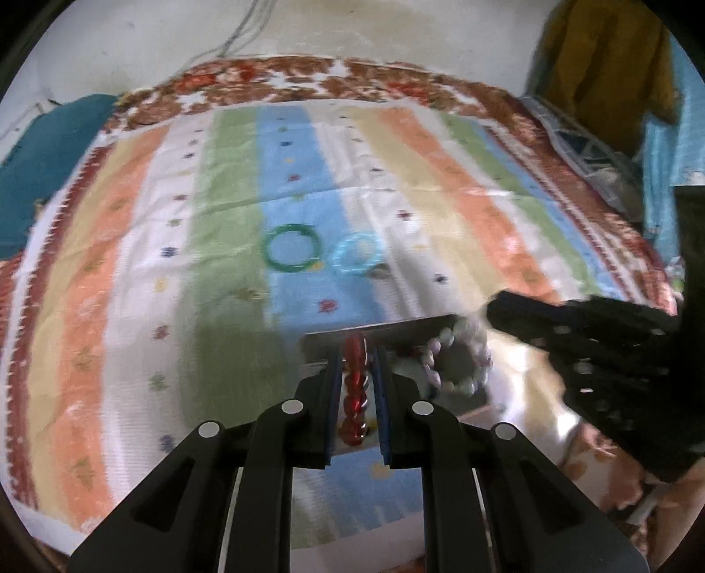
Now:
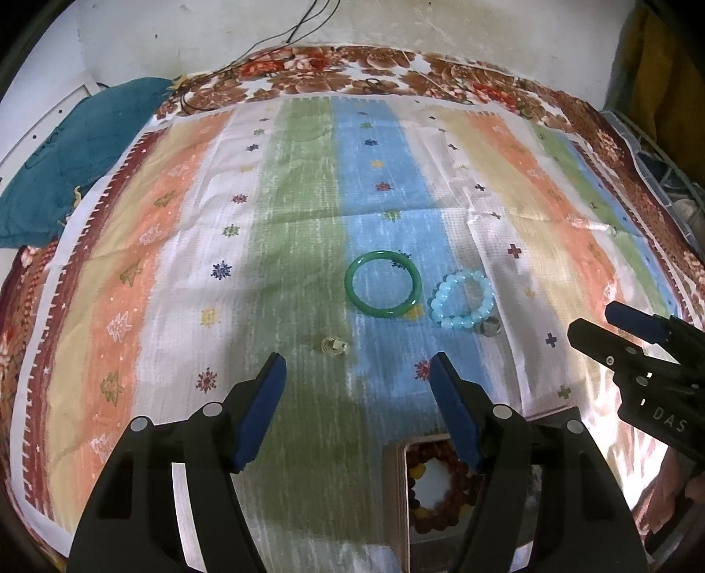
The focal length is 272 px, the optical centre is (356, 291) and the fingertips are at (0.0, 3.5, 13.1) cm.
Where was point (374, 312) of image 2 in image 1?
[285, 269]
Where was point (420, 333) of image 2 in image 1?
[322, 280]
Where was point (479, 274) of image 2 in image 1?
[371, 234]
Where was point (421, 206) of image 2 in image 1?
[324, 189]
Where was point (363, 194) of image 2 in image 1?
[278, 185]
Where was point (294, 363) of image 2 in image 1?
[225, 310]
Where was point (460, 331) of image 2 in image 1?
[355, 276]
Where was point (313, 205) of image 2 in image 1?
[238, 197]
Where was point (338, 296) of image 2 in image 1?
[258, 260]
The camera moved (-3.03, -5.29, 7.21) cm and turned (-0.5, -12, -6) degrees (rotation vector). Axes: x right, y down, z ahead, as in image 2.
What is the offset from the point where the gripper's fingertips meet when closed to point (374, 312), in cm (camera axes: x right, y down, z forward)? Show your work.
In image 1: (285, 269)
Lens distortion: small
With the camera's turn undone = (285, 269) rotated by (0.5, 12, 6) degrees = (346, 263)
Disparity in y = 263 - 312 = -49 px
Pixels from centre = 263 - 291 = -28 px
Depth = (focal length * move down - pixels from centre * move ahead) / disparity = (272 * (-5.29) - (-28) * 7.21) / (-49) = (-1438.88 - (-201.88)) / (-49) = -1237 / (-49) = 25.2 cm
Right of the camera = (x - centre x) * depth / focal length = (374 - 356) * 25.2 / 272 = 1.7 cm
Down from the camera = (y - centre y) * depth / focal length = (312 - 291) * 25.2 / 272 = 1.9 cm
From the fingertips = (right, down, depth) - fingertips = (1.7, 1.9, 25.2) - (0.0, 3.5, 13.1) = (1.7, -1.6, 12.1) cm
Would closing now pinch that exact spot? no
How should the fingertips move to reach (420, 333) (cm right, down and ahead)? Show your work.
In image 1: (322, 280)
Lens distortion: small
With the camera's turn undone = (322, 280) rotated by (0.5, 12, 6) degrees = (381, 277)
Disparity in y = 277 - 333 = -56 px
Pixels from centre = 277 - 291 = -14 px
Depth = (focal length * move down - pixels from centre * move ahead) / disparity = (272 * (-5.29) - (-14) * 7.21) / (-56) = (-1438.88 - (-100.94)) / (-56) = -1337.94 / (-56) = 23.9 cm
Right of the camera = (x - centre x) * depth / focal length = (420 - 356) * 23.9 / 272 = 5.6 cm
Down from the camera = (y - centre y) * depth / focal length = (333 - 291) * 23.9 / 272 = 3.7 cm
From the fingertips = (right, down, depth) - fingertips = (5.6, 3.7, 23.9) - (0.0, 3.5, 13.1) = (5.6, 0.2, 10.8) cm
Would closing now pinch that exact spot? no
